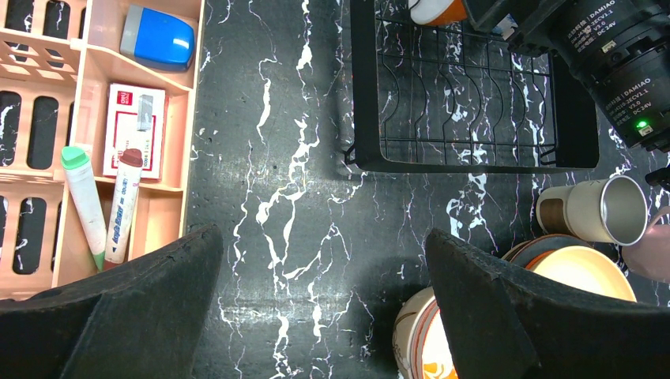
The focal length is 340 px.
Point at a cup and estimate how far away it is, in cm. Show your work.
Location: (594, 209)
Edges: (591, 181), (591, 241)
Size in pixels = 241 - 181 = 60 px
Physical size: about 6.7 cm
Depth = focal length * physical size / size in pixels = 340 * 6.7 / 60 = 38.0 cm
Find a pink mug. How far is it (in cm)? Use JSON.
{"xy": [648, 254], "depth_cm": 45.0}
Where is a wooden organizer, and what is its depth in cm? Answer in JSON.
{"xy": [40, 74], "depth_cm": 24.9}
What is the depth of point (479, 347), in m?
0.097
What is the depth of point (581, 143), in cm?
39.5
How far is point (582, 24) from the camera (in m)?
0.224
